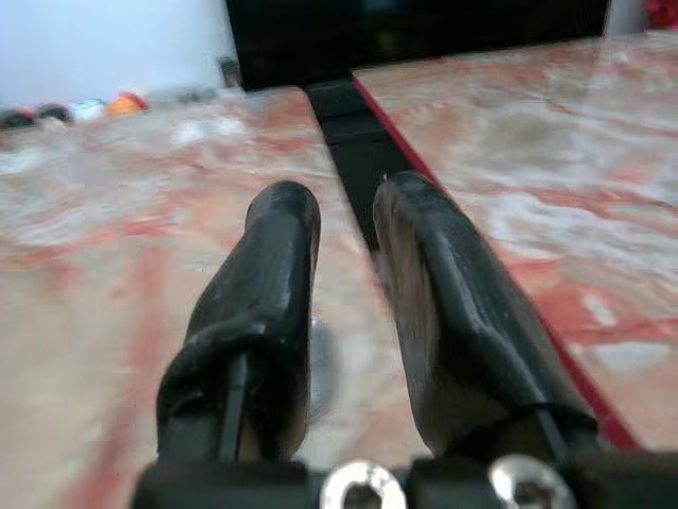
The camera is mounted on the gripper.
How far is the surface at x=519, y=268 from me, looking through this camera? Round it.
approximately 29 cm
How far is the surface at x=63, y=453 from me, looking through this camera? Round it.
approximately 19 cm
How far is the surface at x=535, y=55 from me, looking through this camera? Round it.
approximately 87 cm
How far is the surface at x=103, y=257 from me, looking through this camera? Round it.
approximately 36 cm
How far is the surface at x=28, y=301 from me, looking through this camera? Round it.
approximately 31 cm
